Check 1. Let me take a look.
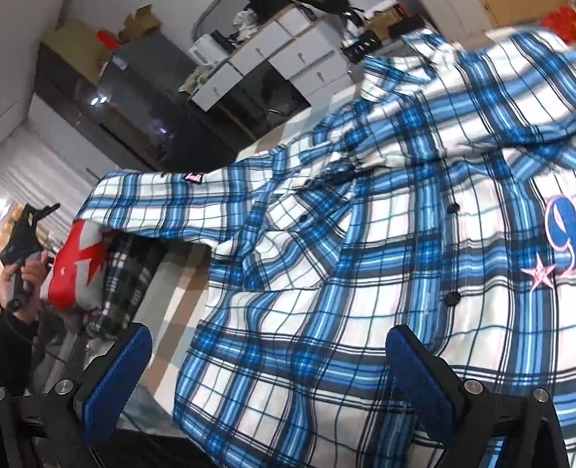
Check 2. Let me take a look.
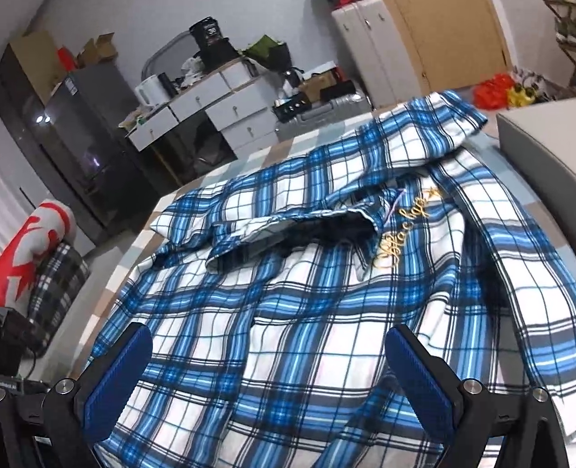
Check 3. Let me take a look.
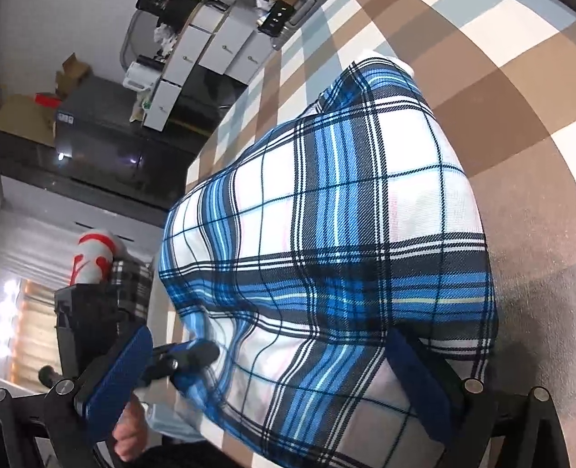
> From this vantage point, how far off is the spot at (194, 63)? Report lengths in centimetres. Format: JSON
{"answer_cm": 125}
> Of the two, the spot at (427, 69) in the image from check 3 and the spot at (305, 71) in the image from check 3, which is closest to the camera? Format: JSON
{"answer": "spot at (427, 69) in the image from check 3"}
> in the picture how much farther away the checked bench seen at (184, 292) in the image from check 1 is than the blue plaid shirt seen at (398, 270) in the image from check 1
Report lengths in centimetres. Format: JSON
{"answer_cm": 24}
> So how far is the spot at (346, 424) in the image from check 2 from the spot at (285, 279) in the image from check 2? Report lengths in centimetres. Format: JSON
{"answer_cm": 16}
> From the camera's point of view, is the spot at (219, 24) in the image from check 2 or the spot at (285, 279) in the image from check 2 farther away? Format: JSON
{"answer": "spot at (219, 24) in the image from check 2"}
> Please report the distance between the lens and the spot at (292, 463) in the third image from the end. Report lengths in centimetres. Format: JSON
{"answer_cm": 16}
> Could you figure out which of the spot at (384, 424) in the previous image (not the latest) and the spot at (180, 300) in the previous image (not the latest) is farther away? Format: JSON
{"answer": "spot at (180, 300) in the previous image (not the latest)"}
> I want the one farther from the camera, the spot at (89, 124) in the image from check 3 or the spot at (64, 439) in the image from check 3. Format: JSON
{"answer": "spot at (89, 124) in the image from check 3"}
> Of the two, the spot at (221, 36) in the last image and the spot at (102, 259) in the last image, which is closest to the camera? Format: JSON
{"answer": "spot at (102, 259) in the last image"}
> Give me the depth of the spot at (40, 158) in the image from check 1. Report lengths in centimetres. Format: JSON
{"answer_cm": 193}
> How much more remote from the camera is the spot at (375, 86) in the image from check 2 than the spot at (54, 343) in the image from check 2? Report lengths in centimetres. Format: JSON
{"answer_cm": 83}
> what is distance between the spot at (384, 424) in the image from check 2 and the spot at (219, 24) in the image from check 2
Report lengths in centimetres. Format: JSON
{"answer_cm": 202}
